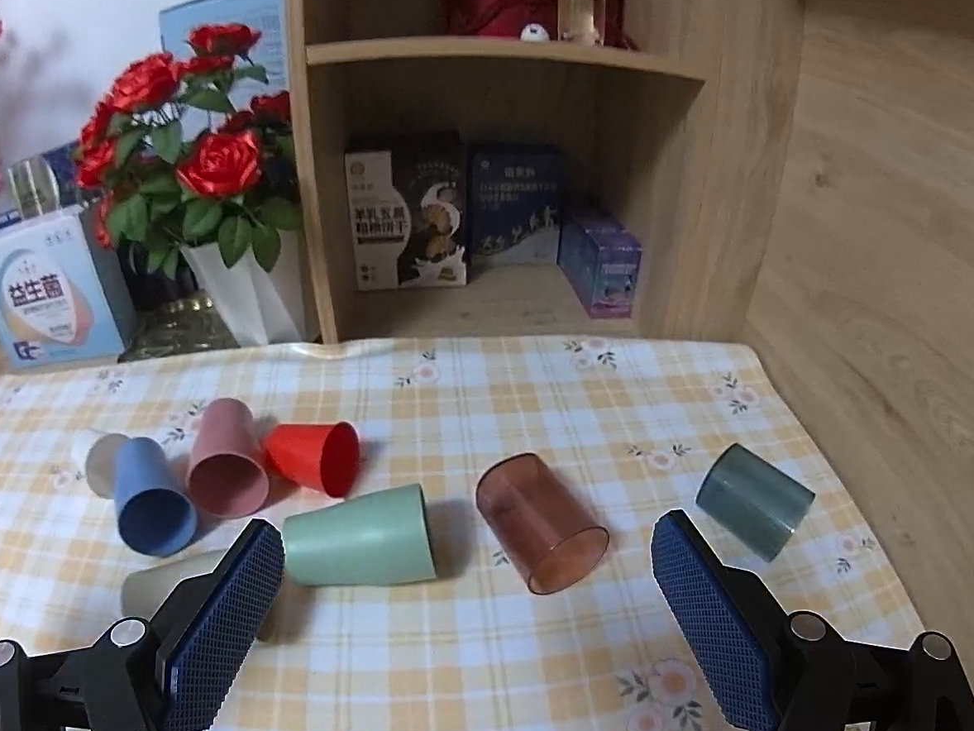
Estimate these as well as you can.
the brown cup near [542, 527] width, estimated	64 mm
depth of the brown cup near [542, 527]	340 mm
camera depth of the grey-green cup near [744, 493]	371 mm
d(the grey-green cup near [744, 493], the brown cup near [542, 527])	180 mm
